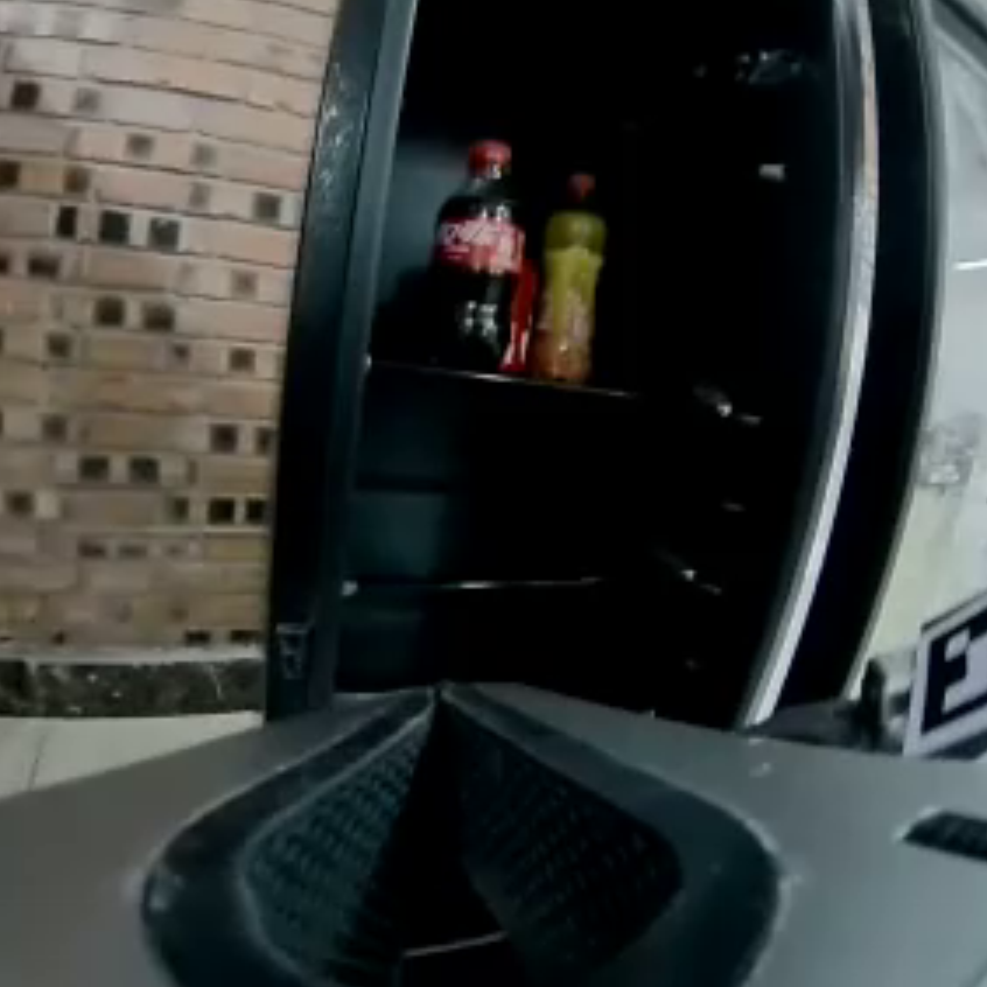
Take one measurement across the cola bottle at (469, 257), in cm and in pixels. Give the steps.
True size ~ 6.1 cm
Edges: (432, 257), (523, 257)
Size in the image = 523 - 432 = 91 px
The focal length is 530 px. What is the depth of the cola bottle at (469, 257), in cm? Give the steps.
Depth = focal length * true size / size in the image = 530 * 6.1 / 91 = 35.5 cm
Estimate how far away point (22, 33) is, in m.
0.575
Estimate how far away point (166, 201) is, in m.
0.714
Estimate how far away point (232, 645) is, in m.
0.871
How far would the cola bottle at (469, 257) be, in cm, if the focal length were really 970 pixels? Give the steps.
Depth = focal length * true size / size in the image = 970 * 6.1 / 91 = 65.0 cm
